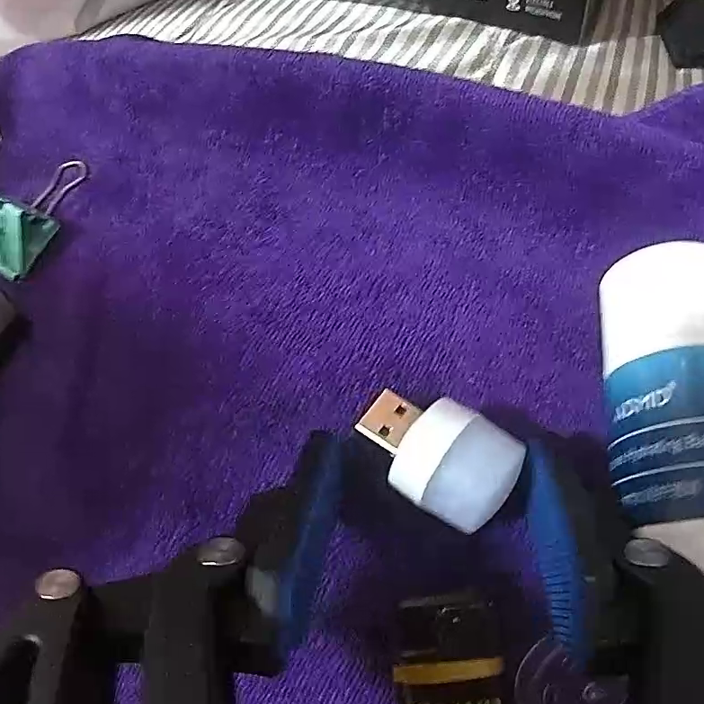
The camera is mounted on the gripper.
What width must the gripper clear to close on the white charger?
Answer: 2.2 centimeters
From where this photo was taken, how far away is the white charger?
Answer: 10.5 centimeters
